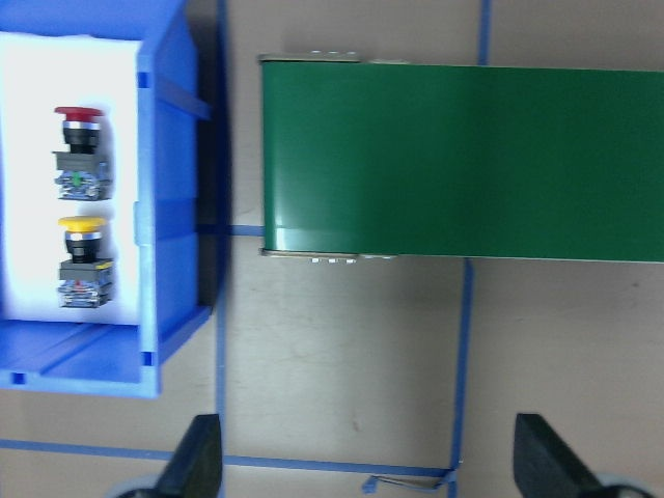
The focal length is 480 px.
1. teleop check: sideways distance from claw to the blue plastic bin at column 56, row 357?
Left: 9.0 inches
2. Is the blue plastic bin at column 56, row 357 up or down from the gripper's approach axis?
Down
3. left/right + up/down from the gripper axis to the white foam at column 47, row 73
Left: 10.5 inches / up: 7.2 inches
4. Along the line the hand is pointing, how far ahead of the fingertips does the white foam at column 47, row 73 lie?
11.0 inches
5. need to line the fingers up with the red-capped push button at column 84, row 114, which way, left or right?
Left
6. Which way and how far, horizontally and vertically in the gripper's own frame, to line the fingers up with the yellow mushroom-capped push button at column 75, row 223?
Left: 9.2 inches / up: 2.1 inches
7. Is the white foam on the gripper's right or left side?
Left
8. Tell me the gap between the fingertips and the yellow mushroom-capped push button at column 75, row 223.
13.6 inches
